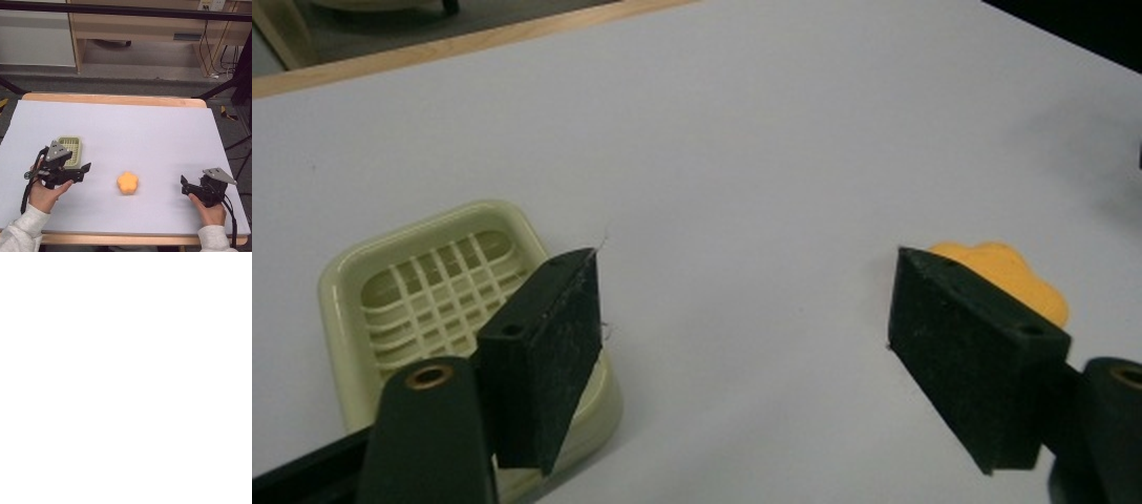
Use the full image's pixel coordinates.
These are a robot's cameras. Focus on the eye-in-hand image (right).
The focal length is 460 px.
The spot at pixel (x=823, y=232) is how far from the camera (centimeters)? Approx. 26.0 cm
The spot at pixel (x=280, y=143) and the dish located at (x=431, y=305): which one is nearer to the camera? The dish located at (x=431, y=305)
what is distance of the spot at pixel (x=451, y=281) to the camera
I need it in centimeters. Approx. 20.7 cm
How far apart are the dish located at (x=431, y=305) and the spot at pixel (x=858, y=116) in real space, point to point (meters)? Approx. 0.296 m
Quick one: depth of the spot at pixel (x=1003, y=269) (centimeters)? Approx. 20.5 cm
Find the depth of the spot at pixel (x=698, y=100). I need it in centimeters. Approx. 33.3 cm
